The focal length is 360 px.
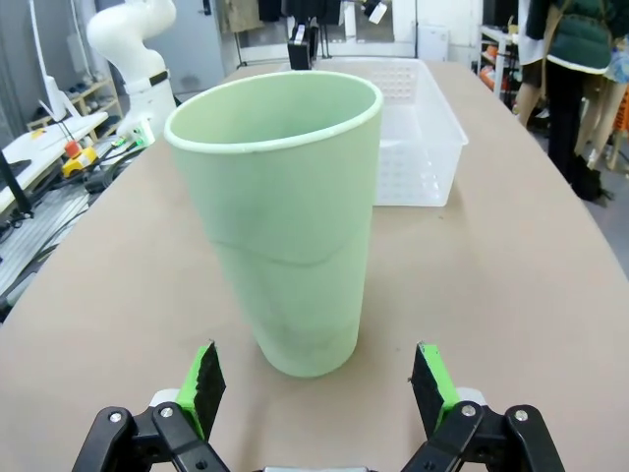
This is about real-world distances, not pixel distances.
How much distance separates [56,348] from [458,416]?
0.980ft

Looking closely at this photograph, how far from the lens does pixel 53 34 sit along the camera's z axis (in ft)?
6.607

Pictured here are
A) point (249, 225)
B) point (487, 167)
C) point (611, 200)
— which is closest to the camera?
point (249, 225)

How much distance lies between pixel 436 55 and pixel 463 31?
0.461m

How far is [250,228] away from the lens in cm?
12.3

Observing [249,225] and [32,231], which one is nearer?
[249,225]

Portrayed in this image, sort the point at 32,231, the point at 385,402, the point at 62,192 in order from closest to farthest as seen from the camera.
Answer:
the point at 385,402 → the point at 32,231 → the point at 62,192

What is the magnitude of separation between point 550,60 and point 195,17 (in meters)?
3.291

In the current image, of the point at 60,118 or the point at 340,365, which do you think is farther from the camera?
the point at 60,118

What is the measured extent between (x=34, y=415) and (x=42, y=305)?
0.123 m

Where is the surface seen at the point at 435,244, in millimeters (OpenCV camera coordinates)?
(102, -4, 291)

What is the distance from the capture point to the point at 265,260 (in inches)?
5.28

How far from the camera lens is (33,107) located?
2171mm

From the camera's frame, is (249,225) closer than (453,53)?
Yes

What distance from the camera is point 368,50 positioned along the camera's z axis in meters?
3.427

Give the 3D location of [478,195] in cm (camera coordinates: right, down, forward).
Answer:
(16.7, -5.5, 33.9)

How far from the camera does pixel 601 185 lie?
1759mm

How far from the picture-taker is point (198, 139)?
0.474 ft

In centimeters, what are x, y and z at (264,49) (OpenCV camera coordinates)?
(-56.0, -221.8, 352.5)

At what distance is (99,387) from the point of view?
0.210m

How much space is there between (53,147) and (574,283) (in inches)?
49.13

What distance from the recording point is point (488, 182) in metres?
0.355

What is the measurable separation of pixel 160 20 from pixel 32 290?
695mm
